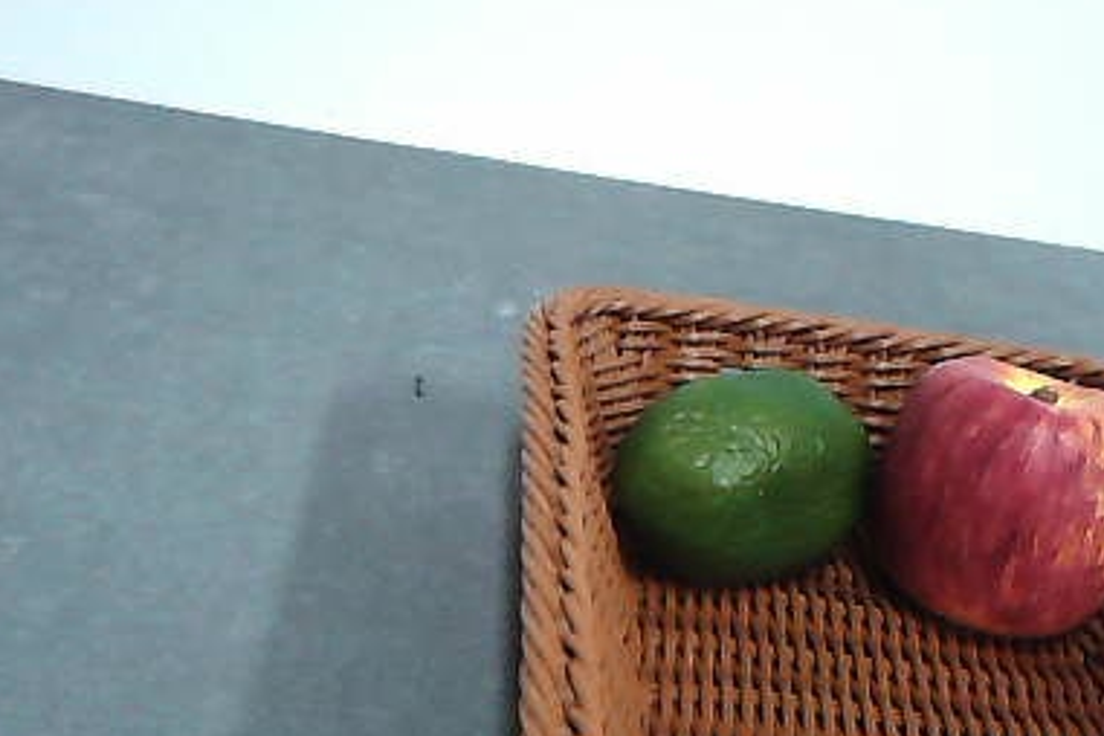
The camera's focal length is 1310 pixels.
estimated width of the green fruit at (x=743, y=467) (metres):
0.072
